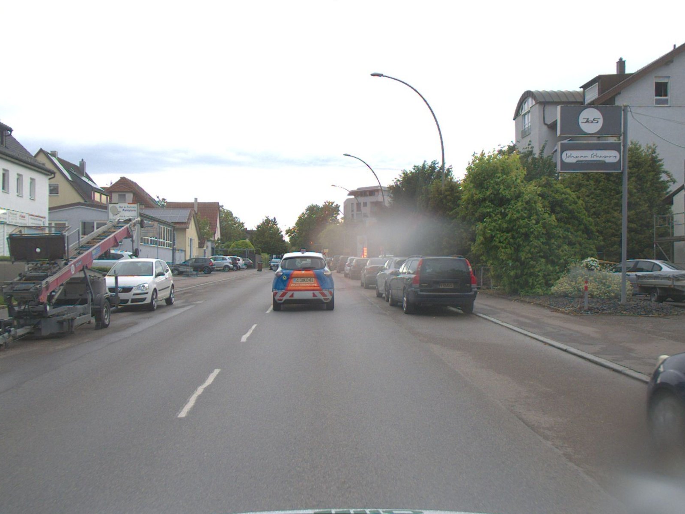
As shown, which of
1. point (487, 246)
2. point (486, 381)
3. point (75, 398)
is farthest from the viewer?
point (487, 246)

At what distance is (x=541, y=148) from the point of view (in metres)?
47.3

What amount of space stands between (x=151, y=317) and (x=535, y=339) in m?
9.81

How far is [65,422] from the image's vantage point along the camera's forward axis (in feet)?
21.0

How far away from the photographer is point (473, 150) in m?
24.0

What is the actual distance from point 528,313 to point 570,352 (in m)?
5.96

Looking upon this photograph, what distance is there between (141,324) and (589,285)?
40.2 feet

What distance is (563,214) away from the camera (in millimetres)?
23612

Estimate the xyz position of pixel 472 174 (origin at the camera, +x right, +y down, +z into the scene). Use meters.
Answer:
(4.48, -2.70, 23.85)

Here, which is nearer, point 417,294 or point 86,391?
point 86,391

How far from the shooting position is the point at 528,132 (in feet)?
163

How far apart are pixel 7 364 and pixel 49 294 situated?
3501 mm

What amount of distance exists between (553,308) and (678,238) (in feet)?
49.8

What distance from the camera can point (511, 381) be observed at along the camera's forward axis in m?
8.30

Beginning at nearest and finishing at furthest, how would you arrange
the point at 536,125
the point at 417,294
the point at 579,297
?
the point at 417,294
the point at 579,297
the point at 536,125

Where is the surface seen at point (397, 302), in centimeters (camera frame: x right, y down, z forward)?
(167, 129, 2086)

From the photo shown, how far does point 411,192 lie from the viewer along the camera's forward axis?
1793 inches

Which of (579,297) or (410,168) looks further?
(410,168)

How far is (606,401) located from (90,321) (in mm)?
10857

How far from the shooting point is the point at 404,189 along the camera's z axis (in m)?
45.9

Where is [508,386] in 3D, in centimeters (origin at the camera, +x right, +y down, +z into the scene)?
(190, 142, 793)

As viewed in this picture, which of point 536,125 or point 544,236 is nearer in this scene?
point 544,236

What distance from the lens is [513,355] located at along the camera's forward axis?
1067 centimetres
